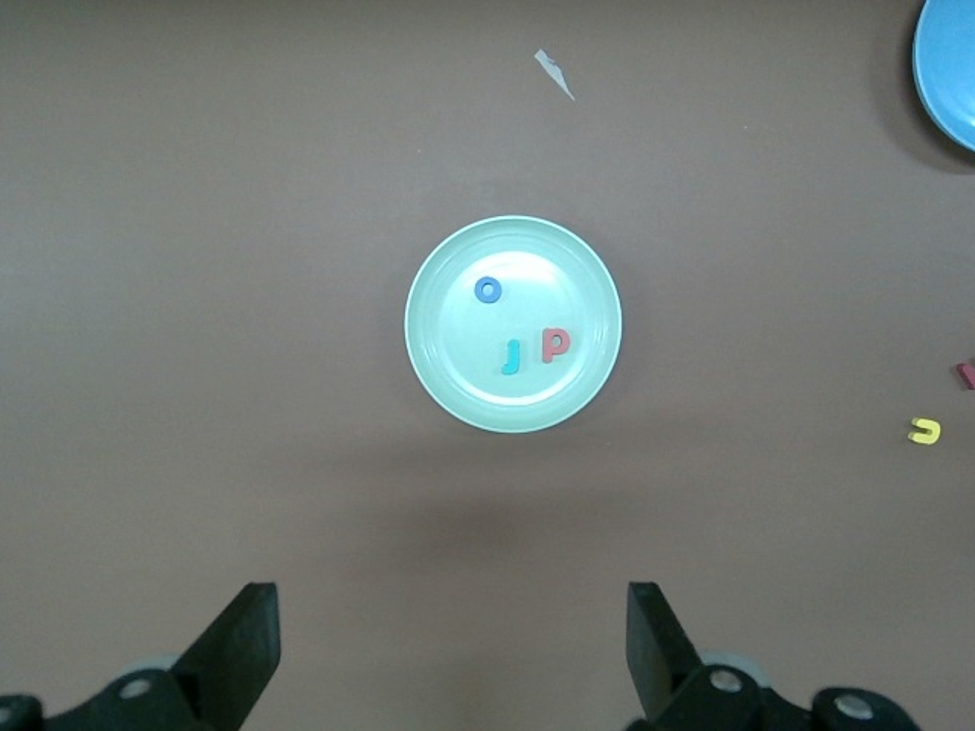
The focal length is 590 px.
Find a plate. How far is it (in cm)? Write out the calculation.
Position in the image: (512, 303)
Edge pixels: (405, 324), (620, 324)
Size in pixels = 620 - 405 = 215 px
Actual size ~ 19.6 cm
Depth = focal length * actual size / size in pixels = 590 * 19.6 / 215 = 53.8 cm
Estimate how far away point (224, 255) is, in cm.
55.9
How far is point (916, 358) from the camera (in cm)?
56.1
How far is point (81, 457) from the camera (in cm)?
58.3
